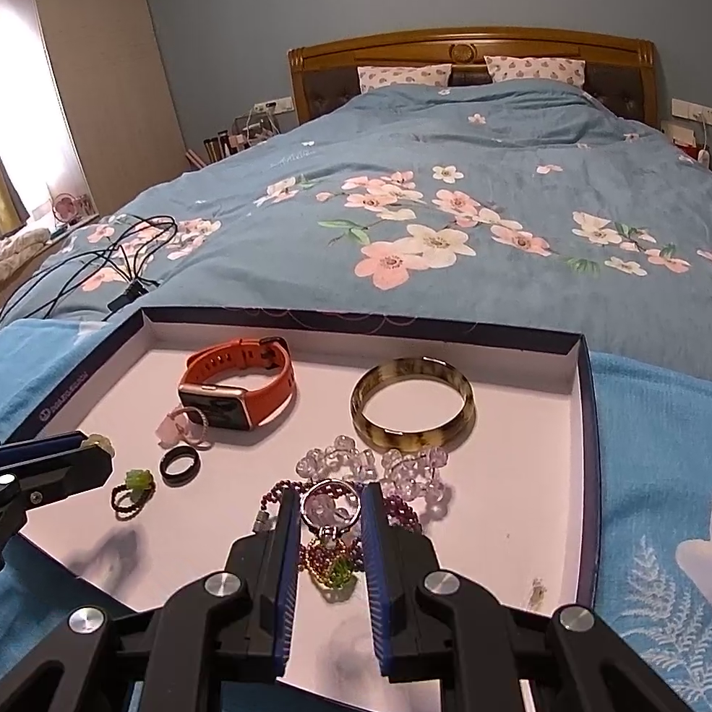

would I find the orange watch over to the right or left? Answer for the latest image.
left

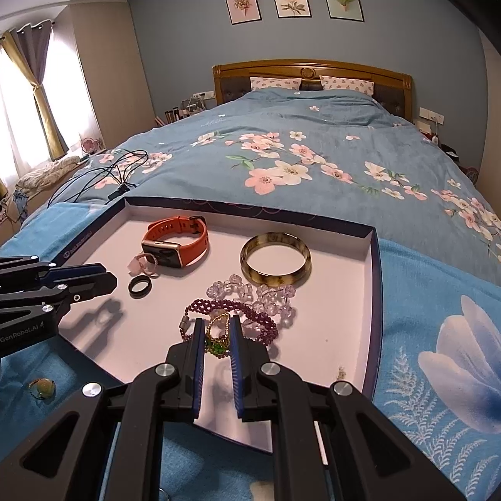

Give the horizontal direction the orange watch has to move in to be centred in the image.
right

